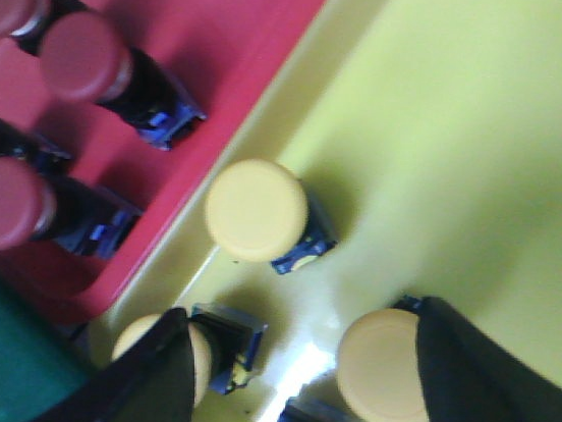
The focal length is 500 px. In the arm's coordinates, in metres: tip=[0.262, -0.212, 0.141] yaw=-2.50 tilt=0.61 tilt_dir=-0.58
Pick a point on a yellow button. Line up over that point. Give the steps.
Yellow button: at (256, 205)
Where the gripper would land: (350, 331)
Gap right in the image ≈ -0.032 m
Gap up in the image ≈ 0.045 m
Image right, in the arm's axes = (cos(yaw), sin(yaw)) = (cos(-2.50), sin(-2.50)) = (-0.801, -0.598)
Image up, in the arm's axes = (-sin(yaw), cos(yaw)) = (0.598, -0.801)
Move = gap right × image right + gap up × image up = -0.032 × (-0.801, -0.598) + 0.045 × (0.598, -0.801) = (0.053, -0.017) m
Goal = tip + move = (0.262, -0.212) + (0.053, -0.017) = (0.315, -0.229) m
Length of the move = √(0.053² + (-0.017)²) = 0.056 m
Lined up to begin with (within 0.02 m)? 0.056 ≥ 0.02, so no
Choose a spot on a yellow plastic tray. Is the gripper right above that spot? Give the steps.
Yellow plastic tray: at (448, 106)
Where the gripper would land: (350, 331)
Gap right in the image ≈ 0.041 m
Gap up in the image ≈ 0.104 m
Image right, in the arm's axes = (cos(yaw), sin(yaw)) = (cos(-2.50), sin(-2.50)) = (-0.801, -0.598)
Image up, in the arm's axes = (-sin(yaw), cos(yaw)) = (0.598, -0.801)
Move = gap right × image right + gap up × image up = 0.041 × (-0.801, -0.598) + 0.104 × (0.598, -0.801) = (0.029, -0.108) m
Goal = tip + move = (0.262, -0.212) + (0.029, -0.108) = (0.291, -0.320) m
Length of the move = √(0.029² + (-0.108)²) = 0.112 m
Lined up (within 0.02 m)? 0.112 ≥ 0.02, so no
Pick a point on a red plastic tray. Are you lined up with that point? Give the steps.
Red plastic tray: at (222, 28)
Where the gripper would land: (350, 331)
Gap right in the image ≈ -0.075 m
Gap up in the image ≈ 0.162 m
Image right, in the arm's axes = (cos(yaw), sin(yaw)) = (cos(-2.50), sin(-2.50)) = (-0.801, -0.598)
Image up, in the arm's axes = (-sin(yaw), cos(yaw)) = (0.598, -0.801)
Move = gap right × image right + gap up × image up = -0.075 × (-0.801, -0.598) + 0.162 × (0.598, -0.801) = (0.157, -0.085) m
Goal = tip + move = (0.262, -0.212) + (0.157, -0.085) = (0.419, -0.297) m
Length of the move = √(0.157² + (-0.085)²) = 0.179 m
Lined up (within 0.02 m)? 0.179 ≥ 0.02, so no
